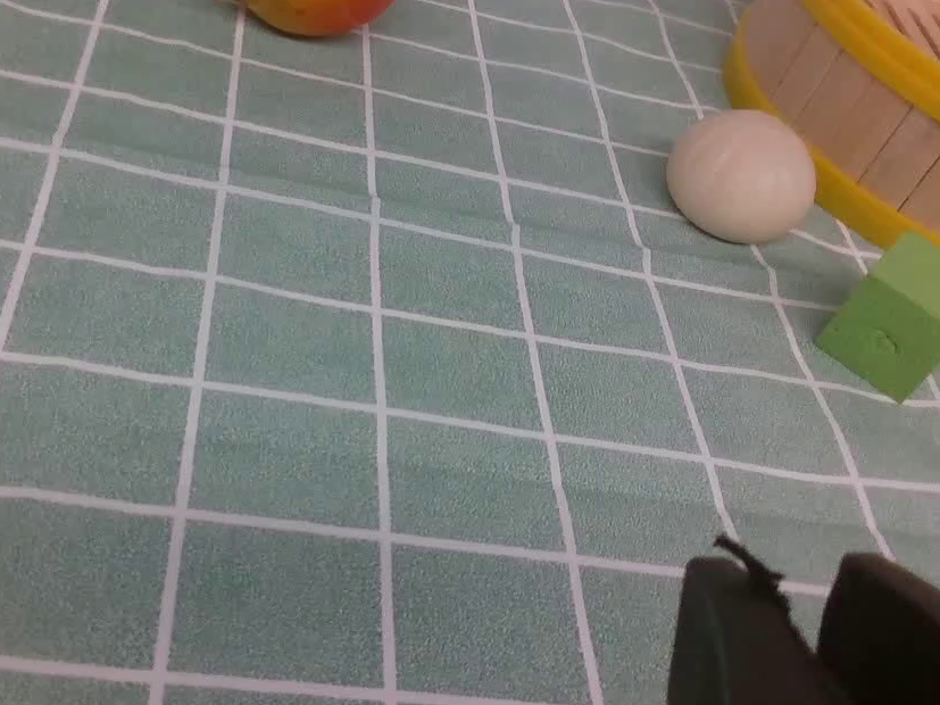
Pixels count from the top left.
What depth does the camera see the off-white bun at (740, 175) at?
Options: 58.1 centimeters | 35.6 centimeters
35.6 centimeters
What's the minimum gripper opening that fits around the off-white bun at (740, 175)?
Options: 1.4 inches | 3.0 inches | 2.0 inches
2.0 inches
